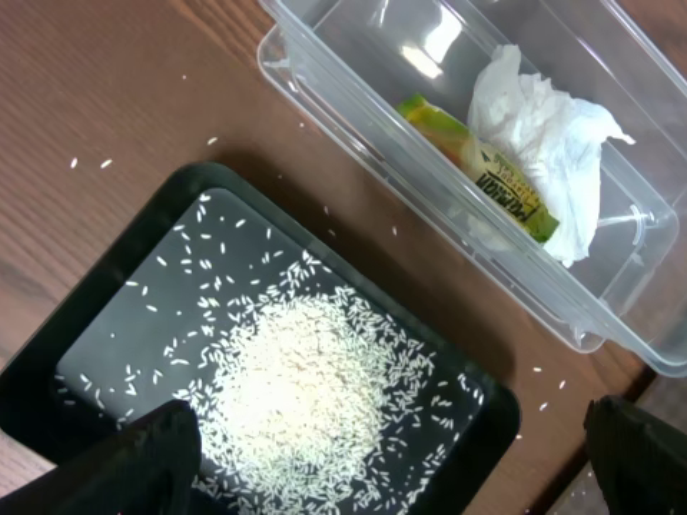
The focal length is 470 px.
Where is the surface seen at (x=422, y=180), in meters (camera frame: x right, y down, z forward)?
(0.053, -0.051, 0.307)

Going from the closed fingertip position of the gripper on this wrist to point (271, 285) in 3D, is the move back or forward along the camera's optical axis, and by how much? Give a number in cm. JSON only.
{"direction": "forward", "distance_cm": 22.3}

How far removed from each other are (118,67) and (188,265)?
134 millimetres

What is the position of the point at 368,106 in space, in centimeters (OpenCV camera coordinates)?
(1.3, -7.6, 23.5)

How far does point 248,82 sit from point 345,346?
0.19 meters

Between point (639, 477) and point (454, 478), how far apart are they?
0.28 metres

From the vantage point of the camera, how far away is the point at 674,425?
1.156 feet

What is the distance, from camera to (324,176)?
325mm

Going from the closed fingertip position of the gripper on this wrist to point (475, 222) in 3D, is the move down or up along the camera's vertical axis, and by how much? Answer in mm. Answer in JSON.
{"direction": "up", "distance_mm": 57}

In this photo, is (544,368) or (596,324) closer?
(596,324)

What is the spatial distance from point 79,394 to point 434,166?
259 millimetres

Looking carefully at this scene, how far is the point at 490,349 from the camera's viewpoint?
338 millimetres

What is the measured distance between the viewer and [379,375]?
0.33 metres

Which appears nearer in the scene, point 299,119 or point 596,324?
point 596,324

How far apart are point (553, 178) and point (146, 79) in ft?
0.91

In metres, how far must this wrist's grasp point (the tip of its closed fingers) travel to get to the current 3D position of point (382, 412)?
0.24

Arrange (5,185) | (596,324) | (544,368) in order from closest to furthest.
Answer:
1. (596,324)
2. (5,185)
3. (544,368)

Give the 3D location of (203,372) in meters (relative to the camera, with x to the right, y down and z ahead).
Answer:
(-0.090, 0.075, 0.313)

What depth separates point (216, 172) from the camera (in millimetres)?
310

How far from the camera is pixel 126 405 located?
0.31 meters

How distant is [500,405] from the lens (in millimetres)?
324

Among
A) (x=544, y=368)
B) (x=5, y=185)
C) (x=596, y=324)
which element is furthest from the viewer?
(x=544, y=368)

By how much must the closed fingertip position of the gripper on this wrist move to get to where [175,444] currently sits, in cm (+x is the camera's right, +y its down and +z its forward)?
(-4.1, 0.3, -0.1)

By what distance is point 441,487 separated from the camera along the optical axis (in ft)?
1.06

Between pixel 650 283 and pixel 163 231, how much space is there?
0.35m

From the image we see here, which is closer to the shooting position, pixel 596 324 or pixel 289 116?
pixel 596 324

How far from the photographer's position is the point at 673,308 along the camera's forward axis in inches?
11.37
